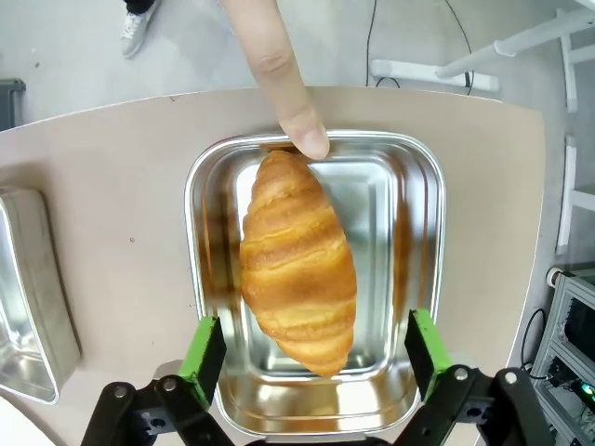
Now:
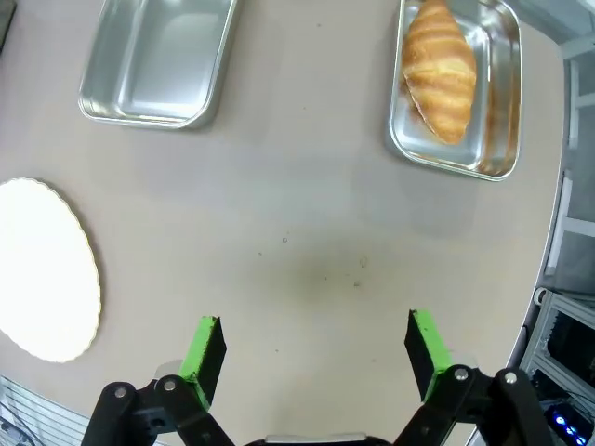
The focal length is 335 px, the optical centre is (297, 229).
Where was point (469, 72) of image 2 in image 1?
[334, 306]
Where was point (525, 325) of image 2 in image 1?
[540, 309]
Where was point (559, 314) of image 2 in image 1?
[573, 298]
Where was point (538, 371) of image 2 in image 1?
[556, 357]
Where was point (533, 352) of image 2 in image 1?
[550, 338]
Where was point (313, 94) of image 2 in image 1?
[157, 329]
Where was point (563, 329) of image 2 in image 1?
[580, 312]
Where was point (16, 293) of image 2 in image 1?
out of view
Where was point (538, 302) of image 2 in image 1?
[552, 284]
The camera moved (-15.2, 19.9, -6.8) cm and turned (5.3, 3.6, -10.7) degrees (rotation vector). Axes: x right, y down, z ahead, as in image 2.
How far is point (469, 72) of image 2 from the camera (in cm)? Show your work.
Match in image 1: (334, 306)
Lens distortion: too large to triangulate
Estimated depth: about 24.4 cm
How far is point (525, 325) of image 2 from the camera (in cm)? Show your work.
Match in image 1: (540, 309)
Lens distortion: too large to triangulate
Estimated depth: about 125.6 cm
